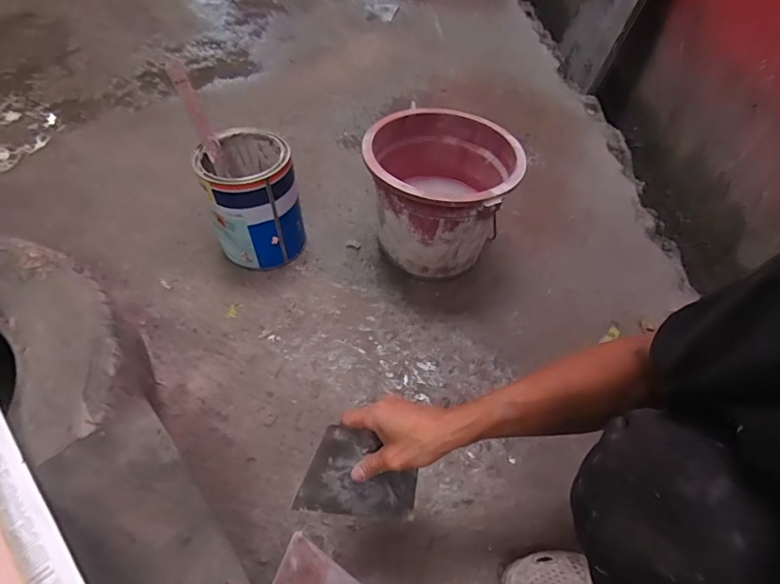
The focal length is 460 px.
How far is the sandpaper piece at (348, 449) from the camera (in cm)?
51.7
